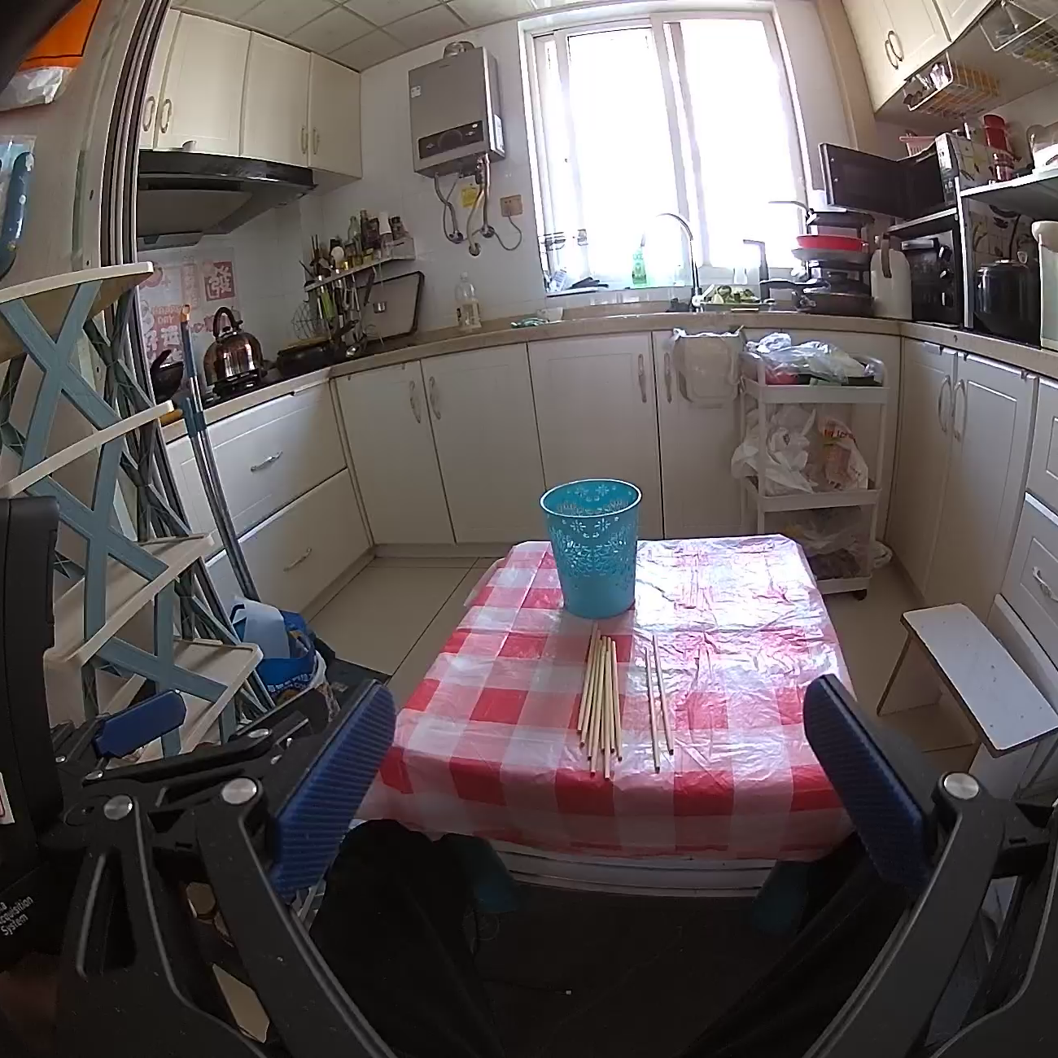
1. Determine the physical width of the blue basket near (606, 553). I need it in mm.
108 mm
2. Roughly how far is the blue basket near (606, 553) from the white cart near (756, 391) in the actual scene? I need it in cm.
73.0 cm
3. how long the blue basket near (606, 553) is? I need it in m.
0.198 m
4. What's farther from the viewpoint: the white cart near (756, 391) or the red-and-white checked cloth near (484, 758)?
the white cart
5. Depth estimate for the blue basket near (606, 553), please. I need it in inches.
25.0 in
